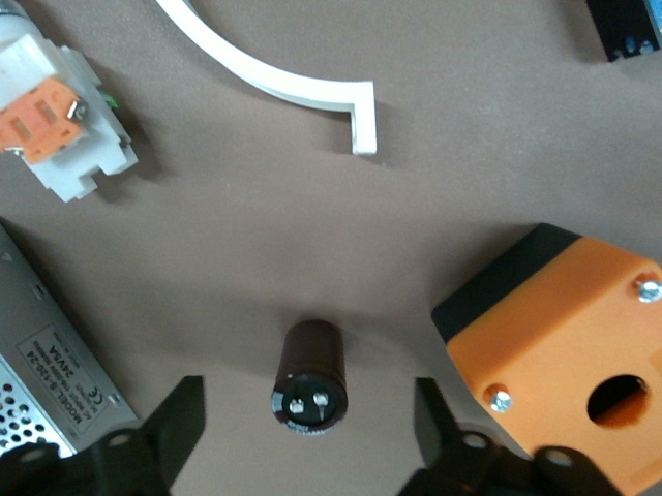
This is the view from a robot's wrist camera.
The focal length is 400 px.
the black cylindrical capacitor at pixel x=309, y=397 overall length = 51 mm
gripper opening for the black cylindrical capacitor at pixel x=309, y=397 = 27 mm
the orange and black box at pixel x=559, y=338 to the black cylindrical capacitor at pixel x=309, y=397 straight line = 90 mm
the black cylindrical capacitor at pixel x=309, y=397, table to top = 47 mm
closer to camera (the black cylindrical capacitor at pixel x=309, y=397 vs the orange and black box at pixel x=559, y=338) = the orange and black box
